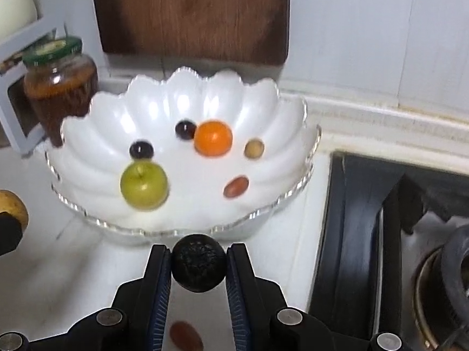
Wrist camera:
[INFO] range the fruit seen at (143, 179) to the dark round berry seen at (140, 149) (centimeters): 8
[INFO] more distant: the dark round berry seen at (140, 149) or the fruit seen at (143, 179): dark round berry
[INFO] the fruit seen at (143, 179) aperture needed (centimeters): 5
